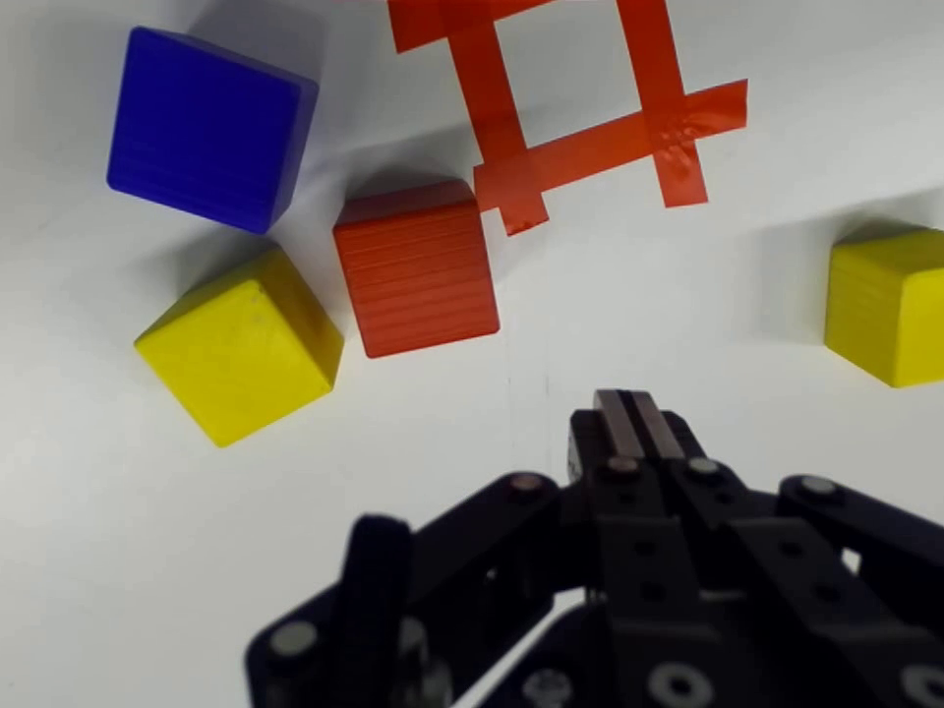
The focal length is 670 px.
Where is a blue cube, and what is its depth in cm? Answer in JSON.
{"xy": [207, 130], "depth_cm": 20.7}
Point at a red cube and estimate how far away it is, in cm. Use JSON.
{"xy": [419, 280], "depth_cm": 23.3}
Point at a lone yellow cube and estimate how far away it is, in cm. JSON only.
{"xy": [927, 305], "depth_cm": 25.9}
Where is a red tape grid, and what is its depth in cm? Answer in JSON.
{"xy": [596, 149], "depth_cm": 27.2}
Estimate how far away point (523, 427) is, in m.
0.314
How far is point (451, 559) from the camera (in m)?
0.101
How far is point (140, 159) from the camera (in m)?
0.208
